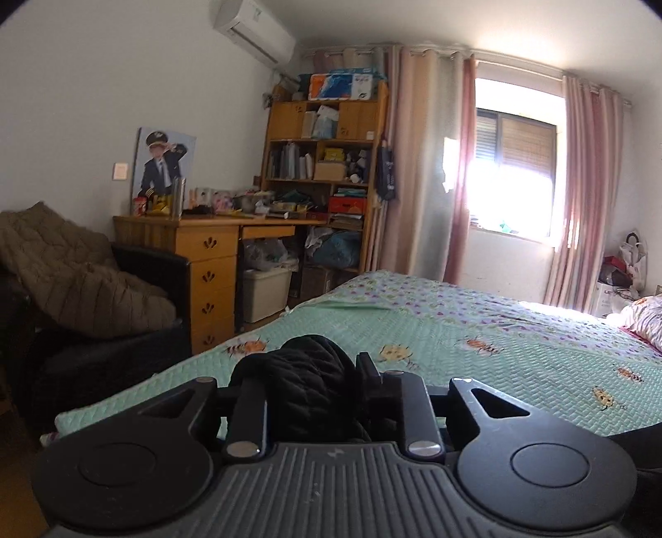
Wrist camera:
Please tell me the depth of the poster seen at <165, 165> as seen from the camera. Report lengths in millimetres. 1500 mm
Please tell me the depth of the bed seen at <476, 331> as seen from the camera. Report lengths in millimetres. 968 mm
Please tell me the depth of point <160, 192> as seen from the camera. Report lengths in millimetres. 1515 mm
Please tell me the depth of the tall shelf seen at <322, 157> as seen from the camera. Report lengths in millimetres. 2391 mm
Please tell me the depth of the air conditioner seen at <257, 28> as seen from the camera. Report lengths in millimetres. 1616 mm
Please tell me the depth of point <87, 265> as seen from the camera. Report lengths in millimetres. 767 mm
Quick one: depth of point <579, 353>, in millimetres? 817 mm
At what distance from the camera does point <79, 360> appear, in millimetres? 643 mm
